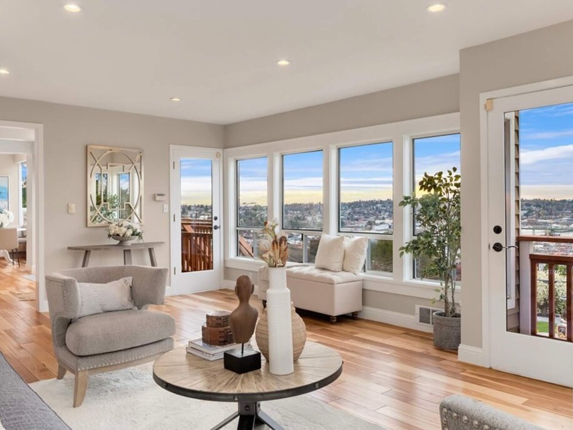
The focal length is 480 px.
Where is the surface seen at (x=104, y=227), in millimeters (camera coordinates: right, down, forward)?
(-2277, 153, 5926)

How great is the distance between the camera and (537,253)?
3.50 m

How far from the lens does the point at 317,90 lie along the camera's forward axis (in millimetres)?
5094

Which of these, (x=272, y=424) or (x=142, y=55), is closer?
(x=272, y=424)

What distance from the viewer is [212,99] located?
5.43 meters

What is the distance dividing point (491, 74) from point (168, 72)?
8.83ft

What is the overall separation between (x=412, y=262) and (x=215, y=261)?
312cm

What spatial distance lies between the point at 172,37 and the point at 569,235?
3077 mm

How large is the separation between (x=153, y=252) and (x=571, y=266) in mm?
4678

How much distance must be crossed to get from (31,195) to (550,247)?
26.4ft

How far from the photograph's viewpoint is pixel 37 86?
15.4 feet

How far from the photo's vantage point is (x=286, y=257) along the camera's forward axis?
7.26ft

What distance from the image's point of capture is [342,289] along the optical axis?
5.08 meters

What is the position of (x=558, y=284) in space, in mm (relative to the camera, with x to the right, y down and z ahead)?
(1865, 480, 3393)

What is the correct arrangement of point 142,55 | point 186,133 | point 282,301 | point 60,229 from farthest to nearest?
1. point 186,133
2. point 60,229
3. point 142,55
4. point 282,301

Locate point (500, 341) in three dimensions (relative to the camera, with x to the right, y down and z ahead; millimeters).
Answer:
(1578, 939, 3636)

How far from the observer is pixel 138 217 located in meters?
6.22

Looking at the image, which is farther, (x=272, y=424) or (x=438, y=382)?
(x=438, y=382)

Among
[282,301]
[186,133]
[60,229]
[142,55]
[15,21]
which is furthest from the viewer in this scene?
[186,133]

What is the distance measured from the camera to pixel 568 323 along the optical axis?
3.34 m

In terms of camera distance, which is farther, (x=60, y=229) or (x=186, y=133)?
(x=186, y=133)

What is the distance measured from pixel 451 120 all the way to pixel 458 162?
41 centimetres

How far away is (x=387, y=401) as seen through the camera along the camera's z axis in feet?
10.0
